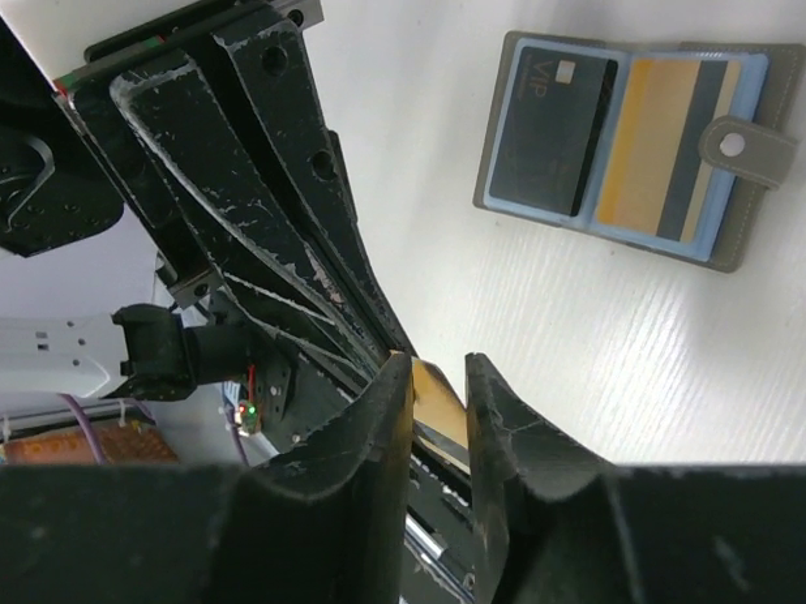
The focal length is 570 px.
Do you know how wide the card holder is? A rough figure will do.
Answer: about 4 inches
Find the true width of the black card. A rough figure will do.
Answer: about 2 inches
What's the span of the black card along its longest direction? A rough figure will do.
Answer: about 3 inches
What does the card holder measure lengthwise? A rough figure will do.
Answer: about 6 inches
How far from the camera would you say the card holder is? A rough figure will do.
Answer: about 11 inches
